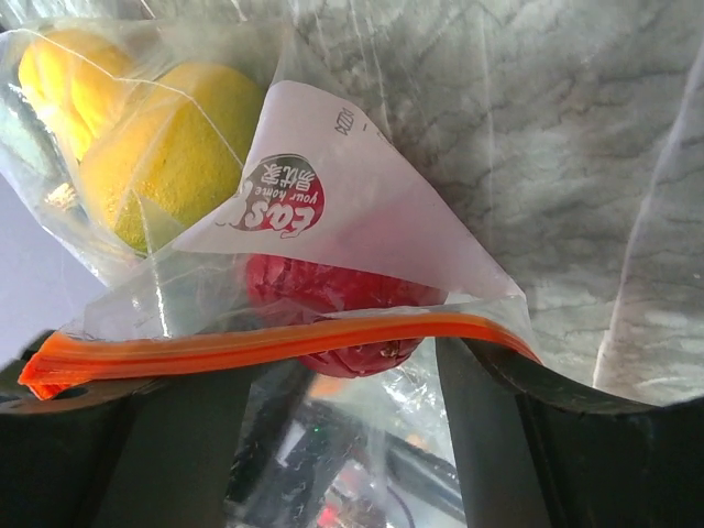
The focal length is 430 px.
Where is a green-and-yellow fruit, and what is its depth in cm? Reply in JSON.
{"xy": [167, 165], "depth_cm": 13.8}
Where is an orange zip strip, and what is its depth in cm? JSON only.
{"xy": [179, 356], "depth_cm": 9.5}
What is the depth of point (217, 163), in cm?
13.9
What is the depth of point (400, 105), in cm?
12.7
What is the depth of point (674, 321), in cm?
11.9
